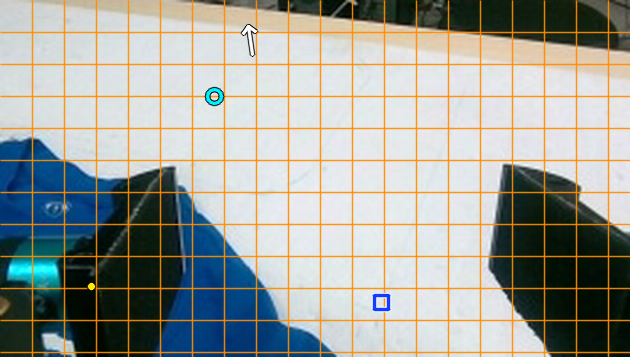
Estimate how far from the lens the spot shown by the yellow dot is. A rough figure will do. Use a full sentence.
The distance from the camera to the spot shown by the yellow dot is 0.07 metres.
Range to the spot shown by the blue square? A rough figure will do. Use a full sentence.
From the lens, the spot shown by the blue square is about 0.24 metres away.
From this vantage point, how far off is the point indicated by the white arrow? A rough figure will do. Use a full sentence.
In camera coordinates, the point indicated by the white arrow has a depth of 0.49 metres.
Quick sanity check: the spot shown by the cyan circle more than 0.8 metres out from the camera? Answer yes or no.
No.
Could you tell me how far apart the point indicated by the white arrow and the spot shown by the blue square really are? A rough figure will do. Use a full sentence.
The distance separating the point indicated by the white arrow and the spot shown by the blue square is roughly 0.34 metres.
